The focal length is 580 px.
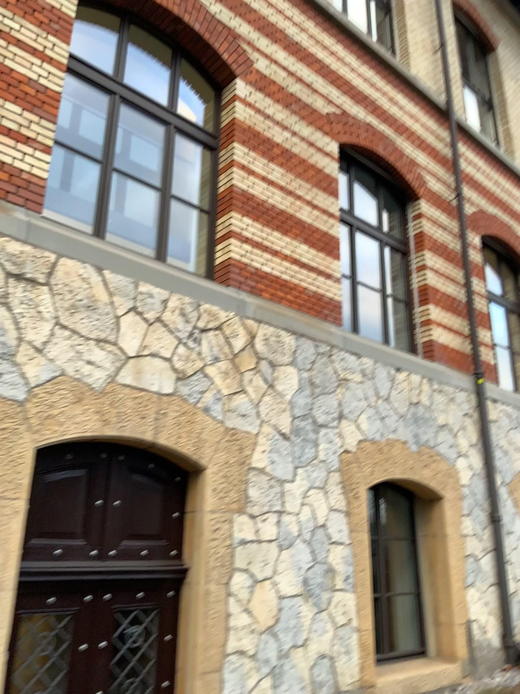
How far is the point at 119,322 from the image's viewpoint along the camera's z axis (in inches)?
166

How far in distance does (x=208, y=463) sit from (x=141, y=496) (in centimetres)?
56

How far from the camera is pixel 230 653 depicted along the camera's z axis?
4.14 meters

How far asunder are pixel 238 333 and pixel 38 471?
77.3 inches

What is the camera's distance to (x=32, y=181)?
165 inches

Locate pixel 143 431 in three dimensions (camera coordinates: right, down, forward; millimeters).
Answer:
(-826, 654, 4125)

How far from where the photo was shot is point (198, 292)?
15.8 ft

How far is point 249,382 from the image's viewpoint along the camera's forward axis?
4926 mm

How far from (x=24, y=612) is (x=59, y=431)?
111 centimetres

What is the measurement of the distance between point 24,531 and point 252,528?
1.72m

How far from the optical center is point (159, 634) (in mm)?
4121

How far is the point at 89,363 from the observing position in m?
3.97

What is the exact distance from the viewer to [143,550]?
13.8 feet

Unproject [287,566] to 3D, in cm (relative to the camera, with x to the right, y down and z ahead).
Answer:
(23, 185, 470)

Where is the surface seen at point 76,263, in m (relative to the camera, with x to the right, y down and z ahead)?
(-1.29, -0.54, 4.07)

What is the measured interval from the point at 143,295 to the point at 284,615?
2745 millimetres

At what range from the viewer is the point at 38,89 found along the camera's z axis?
4.35 meters
